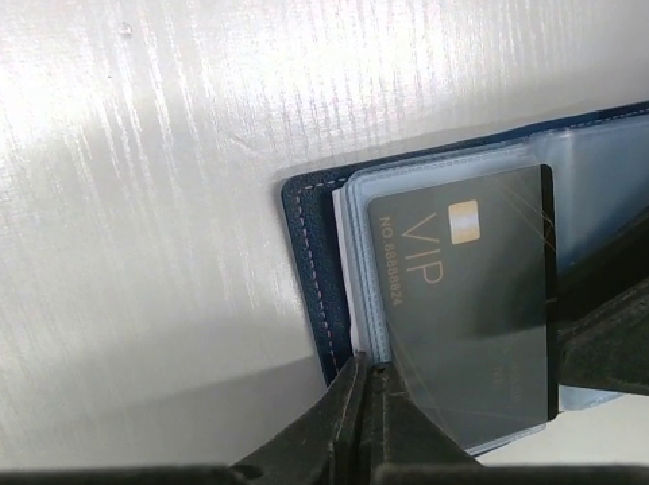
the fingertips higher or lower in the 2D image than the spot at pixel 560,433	higher
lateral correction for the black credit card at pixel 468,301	right
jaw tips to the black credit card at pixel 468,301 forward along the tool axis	1.7 cm
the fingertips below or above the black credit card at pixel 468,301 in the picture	below
